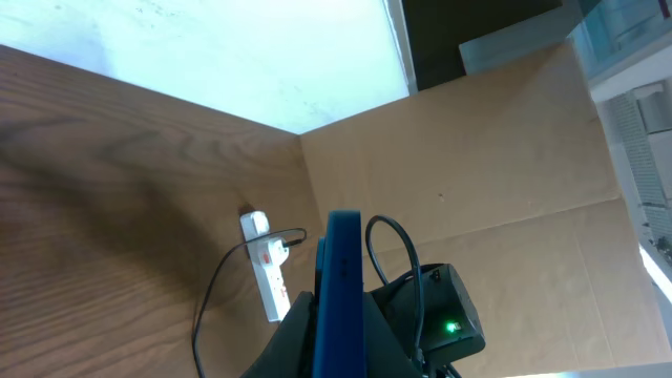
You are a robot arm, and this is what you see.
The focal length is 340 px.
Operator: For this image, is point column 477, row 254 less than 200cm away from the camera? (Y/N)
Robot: Y
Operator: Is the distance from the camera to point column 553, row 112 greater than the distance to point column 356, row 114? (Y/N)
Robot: N
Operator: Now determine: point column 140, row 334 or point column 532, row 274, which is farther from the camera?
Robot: point column 532, row 274
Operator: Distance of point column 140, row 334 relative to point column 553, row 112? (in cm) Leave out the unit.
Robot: 95.5
